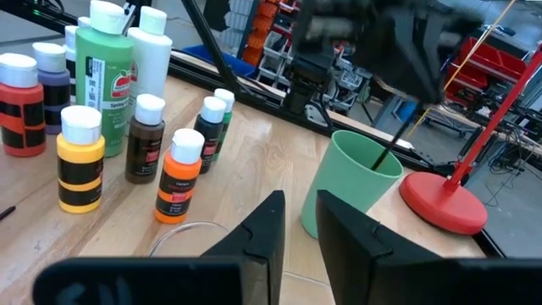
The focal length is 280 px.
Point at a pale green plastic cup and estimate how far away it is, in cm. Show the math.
Position in the image: (347, 191)
Edges: (314, 176), (375, 202)
Span in pixels = √((375 - 314)² + (202 - 176)²) = 66 px
Actual span ≈ 7.1 cm
Depth = focal length · actual span / span in pixels = 280 · 7.1 / 66 = 30.1 cm
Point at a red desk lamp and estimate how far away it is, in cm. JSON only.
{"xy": [442, 199], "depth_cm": 47.8}
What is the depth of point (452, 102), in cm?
241.4
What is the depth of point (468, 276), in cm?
3.5
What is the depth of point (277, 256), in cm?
7.2
